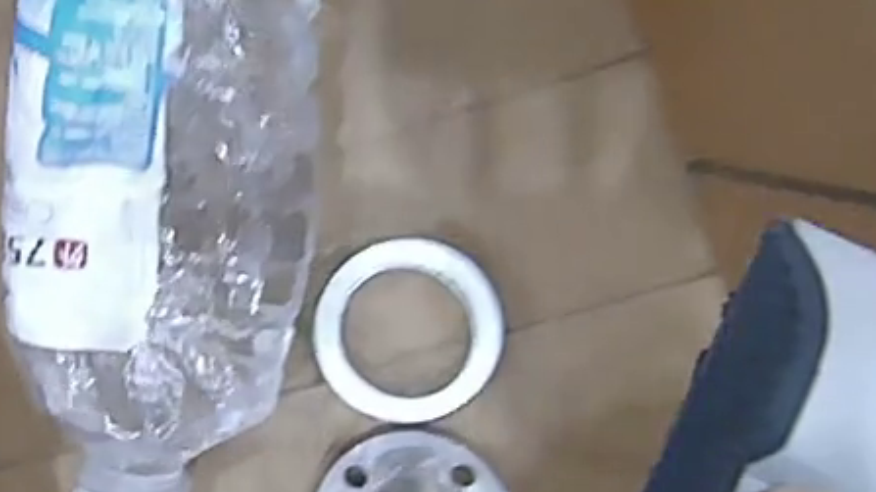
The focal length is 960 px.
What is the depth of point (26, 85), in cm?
21.5
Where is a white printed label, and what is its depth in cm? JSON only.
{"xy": [98, 34], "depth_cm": 21.4}
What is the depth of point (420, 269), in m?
0.257
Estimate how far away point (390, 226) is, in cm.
25.8
